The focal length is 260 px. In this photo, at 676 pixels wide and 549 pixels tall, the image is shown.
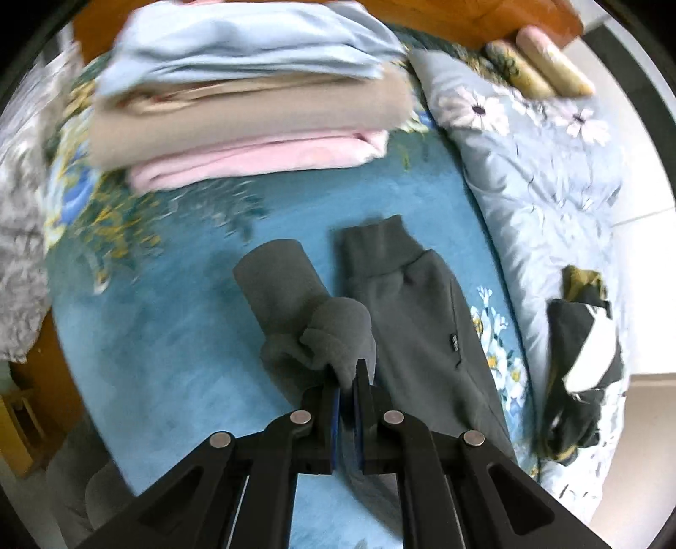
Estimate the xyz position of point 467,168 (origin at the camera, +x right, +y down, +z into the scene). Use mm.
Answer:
(197, -199, 341)

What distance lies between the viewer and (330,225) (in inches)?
10.41

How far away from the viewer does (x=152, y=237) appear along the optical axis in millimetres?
199

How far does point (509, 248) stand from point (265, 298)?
35.1 centimetres

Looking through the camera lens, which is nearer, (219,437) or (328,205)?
(219,437)

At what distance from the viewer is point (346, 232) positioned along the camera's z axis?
0.26 m

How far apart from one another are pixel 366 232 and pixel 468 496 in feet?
0.77

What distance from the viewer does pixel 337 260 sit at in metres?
0.26

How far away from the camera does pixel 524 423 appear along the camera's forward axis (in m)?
0.35

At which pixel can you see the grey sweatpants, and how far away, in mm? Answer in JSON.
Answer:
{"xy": [414, 303], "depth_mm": 254}

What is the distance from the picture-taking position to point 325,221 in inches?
10.37

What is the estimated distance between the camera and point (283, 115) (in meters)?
0.17

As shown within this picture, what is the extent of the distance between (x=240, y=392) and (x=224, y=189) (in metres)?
0.20

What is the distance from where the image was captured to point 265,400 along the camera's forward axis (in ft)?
0.72

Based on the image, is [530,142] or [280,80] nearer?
[280,80]

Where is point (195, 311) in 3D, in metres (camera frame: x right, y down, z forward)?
(-0.133, 0.015, 0.208)

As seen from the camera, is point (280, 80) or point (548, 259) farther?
point (548, 259)
